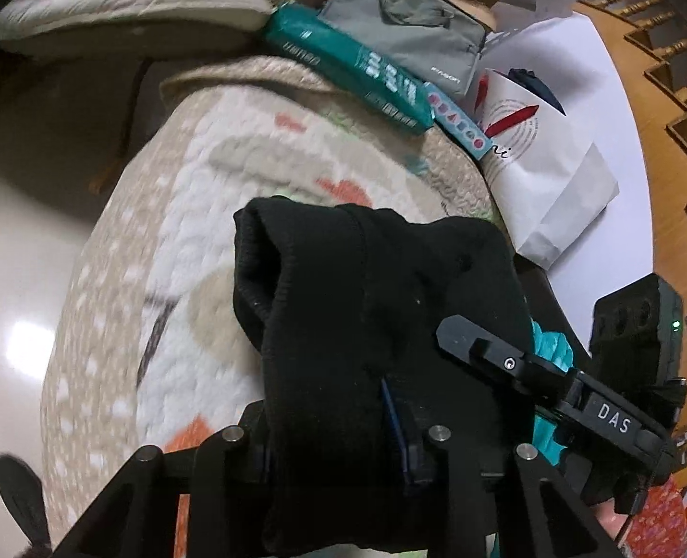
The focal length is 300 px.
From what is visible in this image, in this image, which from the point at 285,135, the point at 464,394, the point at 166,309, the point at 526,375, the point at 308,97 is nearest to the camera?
the point at 526,375

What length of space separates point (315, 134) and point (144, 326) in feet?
1.012

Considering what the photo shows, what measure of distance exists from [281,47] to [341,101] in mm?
136

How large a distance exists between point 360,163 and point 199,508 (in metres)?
0.416

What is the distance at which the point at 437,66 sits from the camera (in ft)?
1.711

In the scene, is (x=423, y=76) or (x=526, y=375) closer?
(x=526, y=375)

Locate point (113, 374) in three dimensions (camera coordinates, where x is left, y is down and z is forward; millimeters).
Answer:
(143, 57, 136)

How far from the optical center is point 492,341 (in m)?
0.119

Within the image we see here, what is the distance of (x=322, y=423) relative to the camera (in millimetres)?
84

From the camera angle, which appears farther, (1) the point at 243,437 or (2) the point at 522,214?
(2) the point at 522,214

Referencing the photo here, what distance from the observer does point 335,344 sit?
0.331 ft

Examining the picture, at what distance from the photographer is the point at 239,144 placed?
266 mm

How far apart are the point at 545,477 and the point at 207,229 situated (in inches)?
9.51

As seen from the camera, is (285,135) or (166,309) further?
(285,135)

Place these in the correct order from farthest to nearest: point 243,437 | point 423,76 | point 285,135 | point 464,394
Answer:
point 423,76 → point 285,135 → point 464,394 → point 243,437

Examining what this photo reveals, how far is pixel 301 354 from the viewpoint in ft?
0.308

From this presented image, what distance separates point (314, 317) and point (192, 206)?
0.172 meters

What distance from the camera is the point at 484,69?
537 millimetres

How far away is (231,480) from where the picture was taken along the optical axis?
5.7cm

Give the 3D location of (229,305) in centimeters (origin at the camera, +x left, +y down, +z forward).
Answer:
(7.9, 1.8, 19.4)

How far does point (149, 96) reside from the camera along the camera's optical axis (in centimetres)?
38.3

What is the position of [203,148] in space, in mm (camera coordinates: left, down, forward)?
(133, -128, 242)

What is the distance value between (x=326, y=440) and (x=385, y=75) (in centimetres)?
51.3
